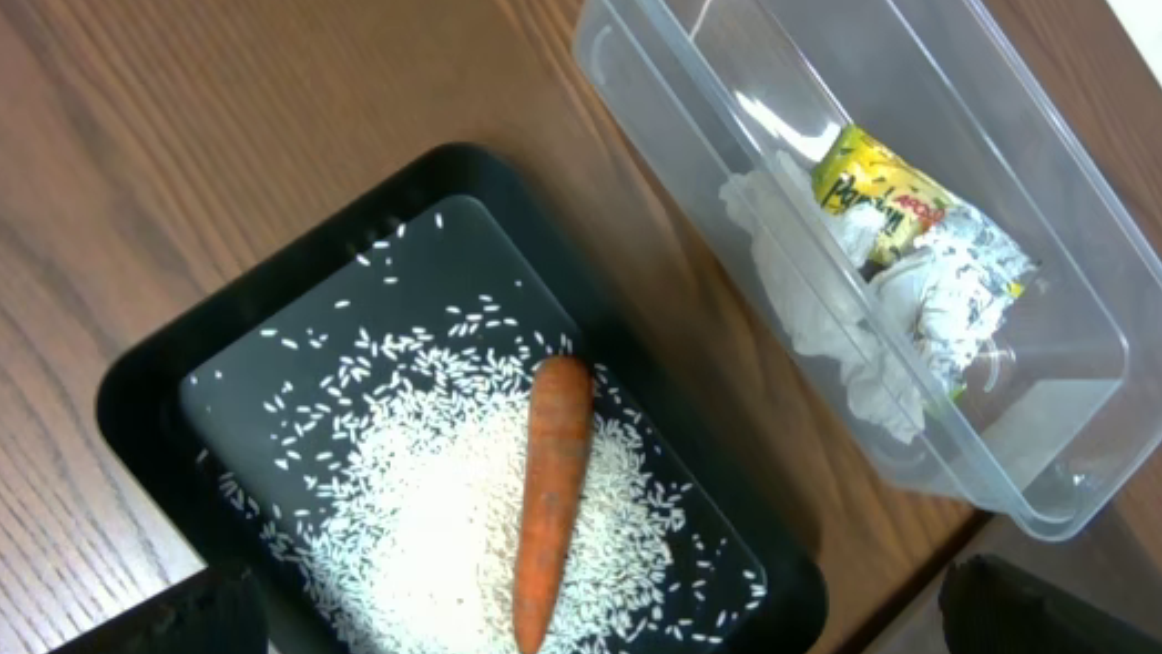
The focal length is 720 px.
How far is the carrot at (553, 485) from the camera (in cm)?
31.2
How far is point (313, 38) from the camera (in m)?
0.333
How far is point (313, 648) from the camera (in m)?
0.298
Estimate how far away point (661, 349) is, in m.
0.356
